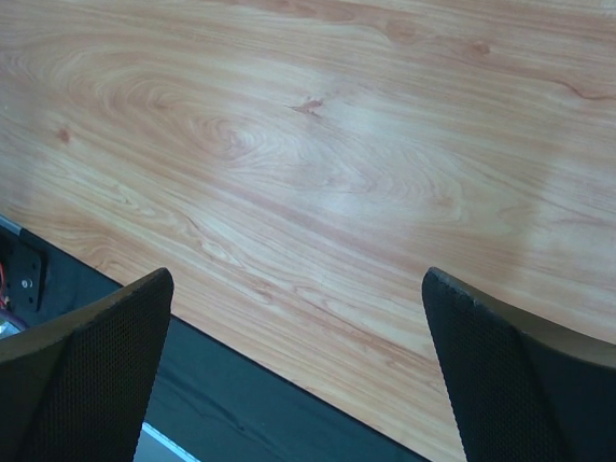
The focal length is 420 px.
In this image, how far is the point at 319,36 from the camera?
272 millimetres

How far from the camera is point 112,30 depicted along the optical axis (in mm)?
347

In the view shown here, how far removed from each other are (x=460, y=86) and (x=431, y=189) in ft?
0.203

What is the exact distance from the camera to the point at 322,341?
1.013ft

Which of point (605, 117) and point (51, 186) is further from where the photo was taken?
point (51, 186)

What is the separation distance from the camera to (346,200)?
0.930 feet

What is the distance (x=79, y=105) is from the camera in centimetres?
37.8

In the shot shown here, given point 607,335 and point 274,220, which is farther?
point 274,220

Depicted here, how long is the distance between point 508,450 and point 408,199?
0.188 metres

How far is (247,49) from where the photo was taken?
296 mm

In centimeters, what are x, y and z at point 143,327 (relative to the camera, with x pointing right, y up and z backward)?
(-4.8, -2.8, -12.1)

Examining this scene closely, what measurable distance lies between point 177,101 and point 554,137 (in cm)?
26.6

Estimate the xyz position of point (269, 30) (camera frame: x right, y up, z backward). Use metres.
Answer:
(-0.027, 0.140, -0.286)

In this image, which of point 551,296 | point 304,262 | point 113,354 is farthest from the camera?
point 304,262

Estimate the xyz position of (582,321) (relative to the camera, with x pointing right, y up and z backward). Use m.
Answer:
(0.154, -0.051, -0.235)

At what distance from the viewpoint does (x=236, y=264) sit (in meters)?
0.331

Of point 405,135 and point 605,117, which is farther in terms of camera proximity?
point 405,135

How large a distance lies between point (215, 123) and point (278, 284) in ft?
0.435

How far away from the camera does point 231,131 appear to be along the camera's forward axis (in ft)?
1.027

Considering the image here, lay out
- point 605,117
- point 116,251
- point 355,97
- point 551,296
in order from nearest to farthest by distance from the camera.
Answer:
1. point 605,117
2. point 551,296
3. point 355,97
4. point 116,251

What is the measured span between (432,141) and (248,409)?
25.4cm

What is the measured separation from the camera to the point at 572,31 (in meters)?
0.215

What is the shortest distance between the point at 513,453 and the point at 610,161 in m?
0.192
